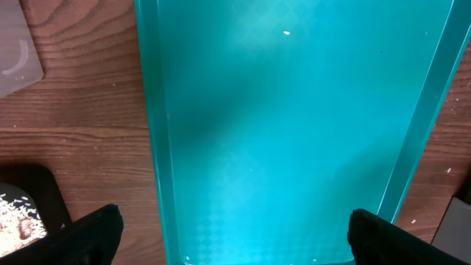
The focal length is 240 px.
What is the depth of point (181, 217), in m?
0.304
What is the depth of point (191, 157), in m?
0.269
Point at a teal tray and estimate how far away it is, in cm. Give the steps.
Position in the image: (296, 85)
Edges: (150, 132), (430, 132)
Apparent size = 430 - 150 = 280 px
True size: about 30.1 cm
Distance from the camera = focal length * true size / apparent size = 240 * 30.1 / 280 = 25.8 cm
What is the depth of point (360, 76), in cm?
24.5
